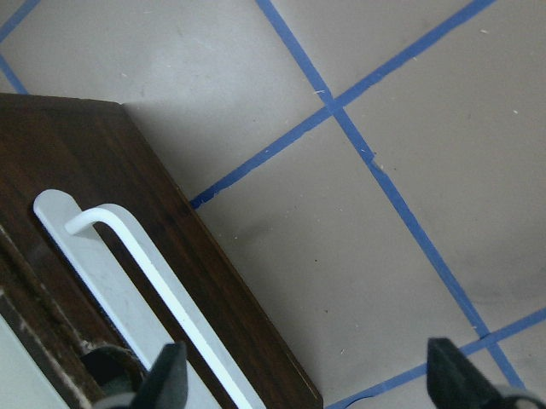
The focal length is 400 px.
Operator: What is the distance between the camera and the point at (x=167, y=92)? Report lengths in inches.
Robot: 13.8in
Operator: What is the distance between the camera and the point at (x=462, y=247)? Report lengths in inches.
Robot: 12.8in
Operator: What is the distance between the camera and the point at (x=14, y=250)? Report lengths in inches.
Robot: 7.1in
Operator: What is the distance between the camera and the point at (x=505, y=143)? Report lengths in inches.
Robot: 12.0in
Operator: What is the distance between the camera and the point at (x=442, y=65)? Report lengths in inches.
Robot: 11.9in
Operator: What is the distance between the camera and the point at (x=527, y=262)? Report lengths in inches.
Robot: 12.5in
